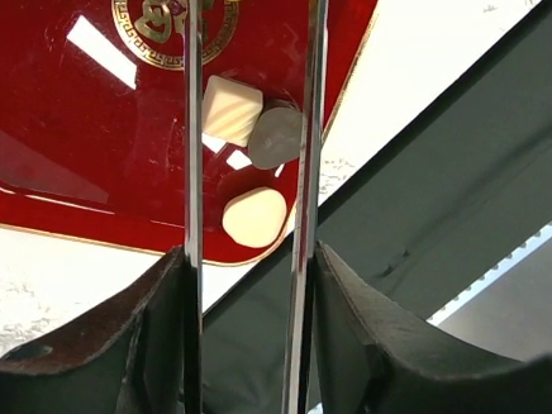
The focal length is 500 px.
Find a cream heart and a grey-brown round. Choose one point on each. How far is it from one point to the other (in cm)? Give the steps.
Cream heart: at (255, 218), depth ≈ 25.7 cm
Grey-brown round: at (277, 137), depth ≈ 23.4 cm
Difference in the image plane ≈ 4.1 cm
Depth difference = 25.7 - 23.4 = 2.3 cm
Total distance = √(difference in the image plane² + depth difference²) = √(4.1² + 2.3²) = 4.7 cm
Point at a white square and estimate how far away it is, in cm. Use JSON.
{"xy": [229, 108], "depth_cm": 22.8}
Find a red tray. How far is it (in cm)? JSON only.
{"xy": [32, 77], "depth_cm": 22.4}
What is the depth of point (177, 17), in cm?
22.0
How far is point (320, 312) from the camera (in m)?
0.12
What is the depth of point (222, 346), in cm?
32.3
